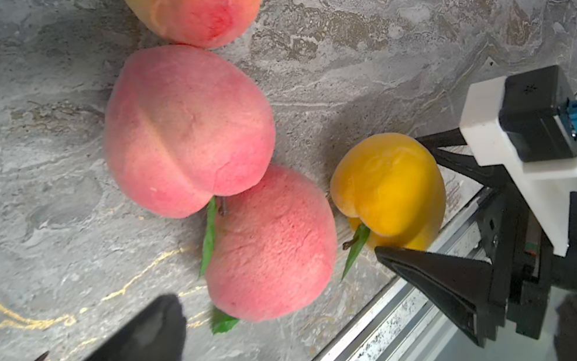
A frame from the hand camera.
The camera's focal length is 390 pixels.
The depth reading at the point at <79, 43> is 217 mm.
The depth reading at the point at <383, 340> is 342 mm.
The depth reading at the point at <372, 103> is 303 mm.
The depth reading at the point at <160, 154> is 179 mm.
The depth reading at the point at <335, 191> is 274 mm.
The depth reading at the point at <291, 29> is 264 mm.
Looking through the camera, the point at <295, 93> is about 273 mm away.
